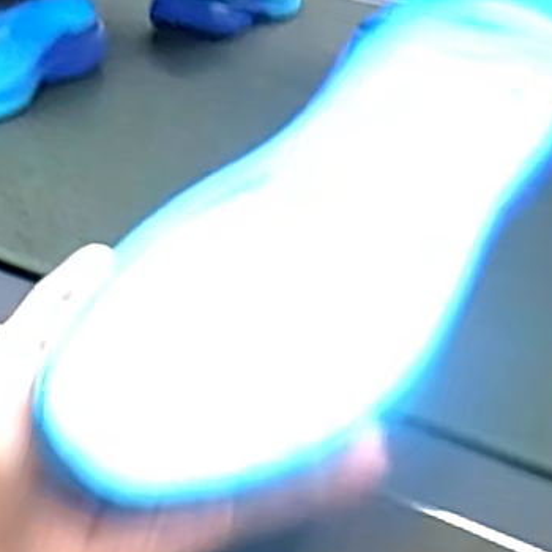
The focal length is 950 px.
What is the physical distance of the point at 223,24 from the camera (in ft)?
2.802

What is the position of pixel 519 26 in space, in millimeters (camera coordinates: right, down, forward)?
(89, -91, 357)

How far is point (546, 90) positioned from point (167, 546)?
0.686 ft

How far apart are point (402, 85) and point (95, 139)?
355mm

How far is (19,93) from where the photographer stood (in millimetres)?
662

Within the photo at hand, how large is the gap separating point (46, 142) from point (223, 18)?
28.4 cm

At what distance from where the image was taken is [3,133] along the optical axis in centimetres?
63.0

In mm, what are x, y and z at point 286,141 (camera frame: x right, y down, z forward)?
(3, -46, 326)

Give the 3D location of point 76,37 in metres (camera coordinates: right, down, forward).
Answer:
(-0.154, -0.183, 0.724)

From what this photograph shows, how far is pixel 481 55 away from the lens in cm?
35.4

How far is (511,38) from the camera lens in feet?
1.168

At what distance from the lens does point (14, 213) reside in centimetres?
52.6

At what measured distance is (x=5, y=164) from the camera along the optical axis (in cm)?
58.5

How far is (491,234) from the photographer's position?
315 mm

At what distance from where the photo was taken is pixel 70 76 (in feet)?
2.354
